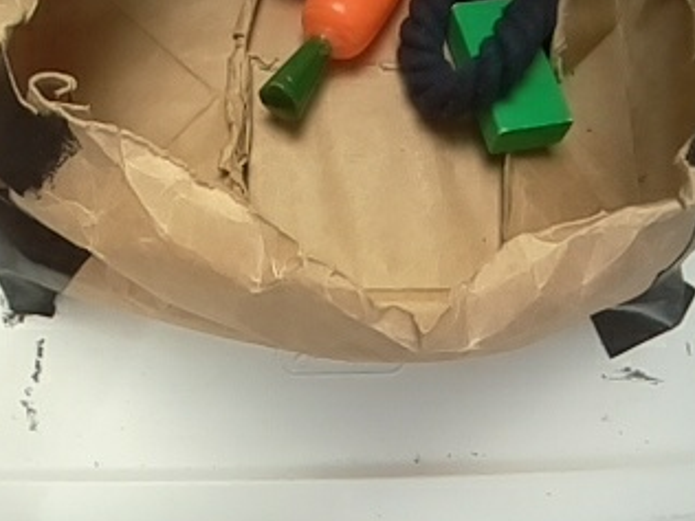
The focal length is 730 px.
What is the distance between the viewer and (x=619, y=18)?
0.325 m

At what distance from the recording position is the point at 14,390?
278mm

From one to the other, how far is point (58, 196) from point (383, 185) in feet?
0.479

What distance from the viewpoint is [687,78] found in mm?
298

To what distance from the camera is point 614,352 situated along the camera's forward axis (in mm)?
317

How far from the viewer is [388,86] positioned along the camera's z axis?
0.310 metres

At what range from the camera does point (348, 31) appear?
291mm

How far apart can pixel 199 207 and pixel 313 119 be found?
12.4 centimetres

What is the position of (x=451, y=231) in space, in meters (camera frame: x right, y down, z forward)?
(0.041, -0.011, 0.301)

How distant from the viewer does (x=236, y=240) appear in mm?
190

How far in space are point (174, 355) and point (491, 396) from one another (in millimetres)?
131

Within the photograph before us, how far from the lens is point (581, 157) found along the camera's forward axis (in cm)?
31.0

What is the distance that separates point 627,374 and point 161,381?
0.194 m

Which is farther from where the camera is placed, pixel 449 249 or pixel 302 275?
pixel 449 249

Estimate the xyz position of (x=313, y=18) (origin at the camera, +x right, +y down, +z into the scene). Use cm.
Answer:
(-1.3, -9.3, 29.1)

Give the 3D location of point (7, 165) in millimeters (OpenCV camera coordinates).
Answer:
(-89, -26, 185)

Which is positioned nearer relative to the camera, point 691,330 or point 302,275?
point 302,275

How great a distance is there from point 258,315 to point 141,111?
136 mm

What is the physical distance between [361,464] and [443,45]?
171 millimetres

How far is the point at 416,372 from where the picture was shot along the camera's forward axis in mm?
303
